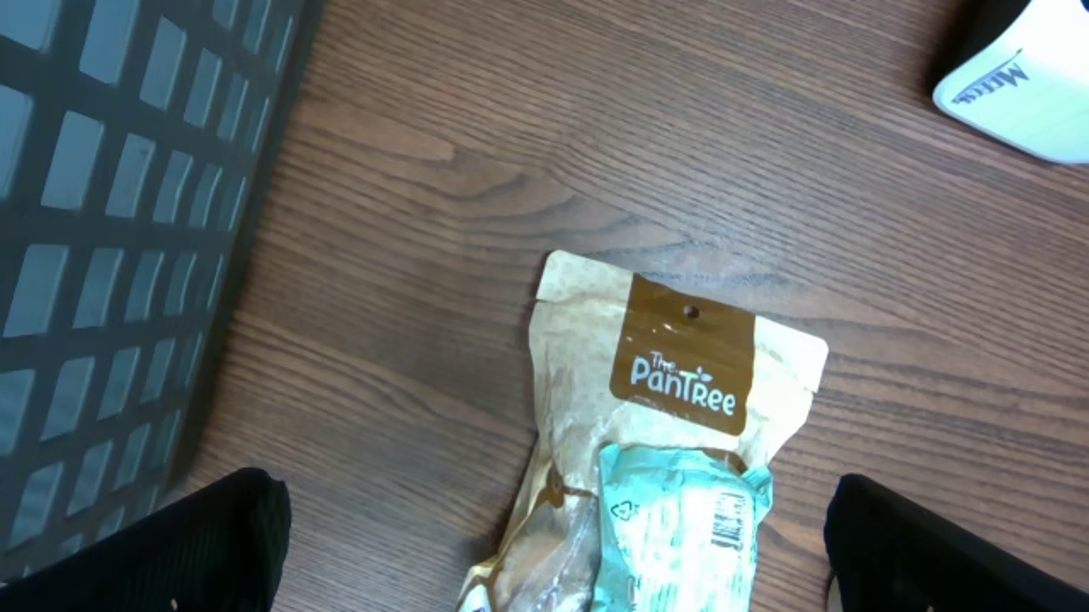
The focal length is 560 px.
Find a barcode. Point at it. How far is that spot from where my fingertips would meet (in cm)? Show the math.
Where the fingertips would meet: pixel (540, 502), depth ≈ 9.5 cm
Barcode: pixel (727, 532), depth ≈ 23.6 cm
Forward = object depth - fingertip depth = 23.6 - 9.5 = 14.1 cm
Right of the fingertips ≈ 7.9 cm
Down from the fingertips ≈ 6.3 cm
Straight-line distance = √(forward² + right² + down²) = √(14.1² + 7.9² + 6.3²) = 17.3 cm
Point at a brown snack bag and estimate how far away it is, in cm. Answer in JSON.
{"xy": [671, 373], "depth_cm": 25.8}
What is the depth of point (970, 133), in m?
0.284
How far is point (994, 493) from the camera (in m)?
0.291
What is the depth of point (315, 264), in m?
0.290
